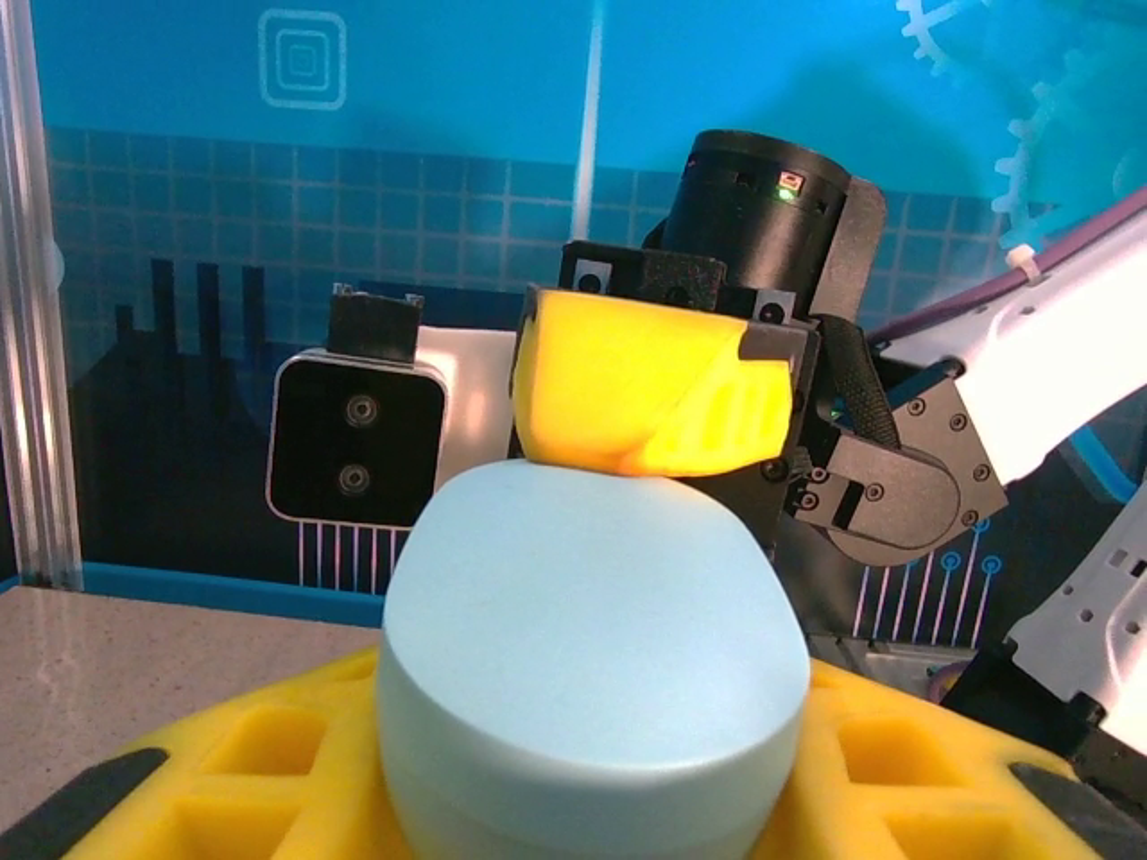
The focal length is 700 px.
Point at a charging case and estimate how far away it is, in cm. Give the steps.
Location: (595, 658)
Edge pixels: (380, 660), (809, 660)
Size in the image = 809 − 380 = 429 px
Actual size ≈ 3.7 cm
Distance = focal length × actual size / size in the image = 700 × 3.7 / 429 = 6.0 cm
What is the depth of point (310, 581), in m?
0.690
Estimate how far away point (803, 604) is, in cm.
65.3
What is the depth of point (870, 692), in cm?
7.3
